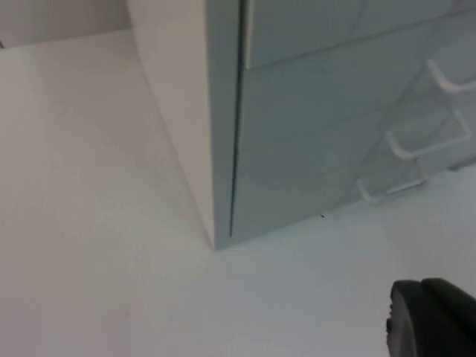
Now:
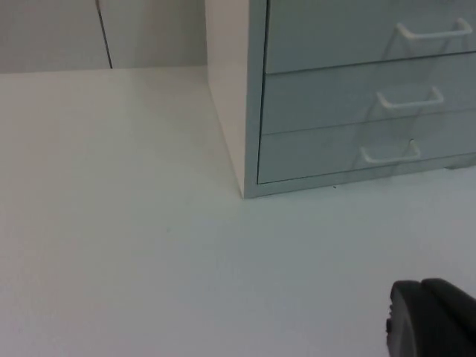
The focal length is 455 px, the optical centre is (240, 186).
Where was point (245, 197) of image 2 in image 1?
[217, 248]
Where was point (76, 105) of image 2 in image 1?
out of view
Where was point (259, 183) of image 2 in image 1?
[233, 234]
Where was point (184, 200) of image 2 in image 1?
[139, 264]
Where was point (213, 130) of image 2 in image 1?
[159, 141]
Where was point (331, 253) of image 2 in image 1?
[330, 321]
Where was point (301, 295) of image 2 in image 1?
out of view
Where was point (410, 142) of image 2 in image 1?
[416, 160]
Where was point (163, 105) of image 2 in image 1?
[86, 106]
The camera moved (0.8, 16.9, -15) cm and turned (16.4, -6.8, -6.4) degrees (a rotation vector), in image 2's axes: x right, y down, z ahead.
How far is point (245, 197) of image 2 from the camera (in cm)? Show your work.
In image 1: (217, 248)
Lens distortion: small
Corrected for the turn = (217, 248) rotated by (-16.4, 6.8, 6.4) degrees = (257, 390)
Shift in y = 390 − 197 = 193 px
Pixels from centre = 390 − 186 = 204 px
Depth = (focal length × move down − pixels from centre × move ahead) ÷ shift = (455 × 16.9 − 204 × (-15)) ÷ 193 = (7689.5 − (-3060)) ÷ 193 = 10749.5 ÷ 193 = 55.7 cm
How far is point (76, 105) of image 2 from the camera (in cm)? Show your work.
In image 1: out of view, so can't triangulate
Estimated depth ≈ 68.6 cm
